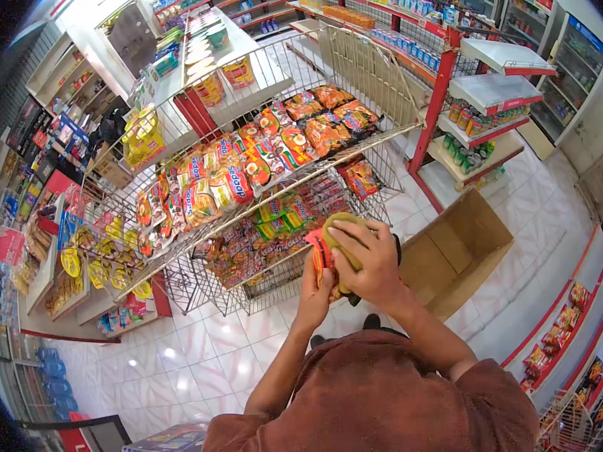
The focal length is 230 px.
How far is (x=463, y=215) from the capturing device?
0.81 meters

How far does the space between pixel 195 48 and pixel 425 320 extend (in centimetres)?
127.6

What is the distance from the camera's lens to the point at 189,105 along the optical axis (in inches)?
22.04

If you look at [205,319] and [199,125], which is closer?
[199,125]

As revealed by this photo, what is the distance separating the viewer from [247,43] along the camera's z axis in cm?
81.8

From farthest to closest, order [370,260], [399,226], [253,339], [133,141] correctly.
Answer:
[399,226] > [253,339] > [133,141] > [370,260]

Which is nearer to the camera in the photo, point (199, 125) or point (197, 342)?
point (199, 125)

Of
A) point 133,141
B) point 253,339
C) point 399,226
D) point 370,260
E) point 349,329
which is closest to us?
point 370,260

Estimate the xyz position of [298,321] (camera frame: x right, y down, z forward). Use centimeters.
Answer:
(-0.6, 16.4, 37.7)

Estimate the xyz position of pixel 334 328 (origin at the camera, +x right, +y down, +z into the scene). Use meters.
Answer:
(0.195, 0.622, 1.305)

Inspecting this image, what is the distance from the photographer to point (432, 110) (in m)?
0.98

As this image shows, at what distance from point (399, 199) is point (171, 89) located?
5.016ft

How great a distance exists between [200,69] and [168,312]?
170.3 centimetres

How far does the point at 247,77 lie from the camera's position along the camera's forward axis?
2.007 ft

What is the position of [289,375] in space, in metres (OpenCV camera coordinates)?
(-0.025, 0.273, 0.362)

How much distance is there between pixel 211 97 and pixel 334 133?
1.348 feet

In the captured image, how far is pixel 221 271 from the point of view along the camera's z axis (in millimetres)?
1097

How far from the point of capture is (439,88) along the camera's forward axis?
2.771ft

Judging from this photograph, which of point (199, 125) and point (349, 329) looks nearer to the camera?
point (199, 125)

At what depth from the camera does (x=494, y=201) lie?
1483 millimetres

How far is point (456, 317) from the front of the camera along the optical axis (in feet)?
4.28

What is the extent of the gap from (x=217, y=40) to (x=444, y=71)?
43.66 inches

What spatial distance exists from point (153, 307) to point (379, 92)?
184.9 cm
